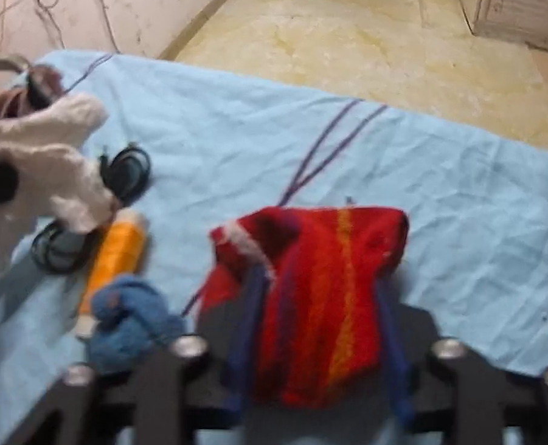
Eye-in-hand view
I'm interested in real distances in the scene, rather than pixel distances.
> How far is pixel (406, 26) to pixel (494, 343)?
6 feet.
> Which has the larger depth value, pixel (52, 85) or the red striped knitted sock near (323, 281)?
Pixel (52, 85).
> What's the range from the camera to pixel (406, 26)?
5 feet.
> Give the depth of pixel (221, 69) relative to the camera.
5 feet.
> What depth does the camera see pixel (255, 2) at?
6 feet.
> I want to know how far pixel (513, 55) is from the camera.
5 feet.
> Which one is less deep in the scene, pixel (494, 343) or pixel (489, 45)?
Pixel (494, 343).
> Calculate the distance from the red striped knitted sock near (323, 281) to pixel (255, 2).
7 feet.
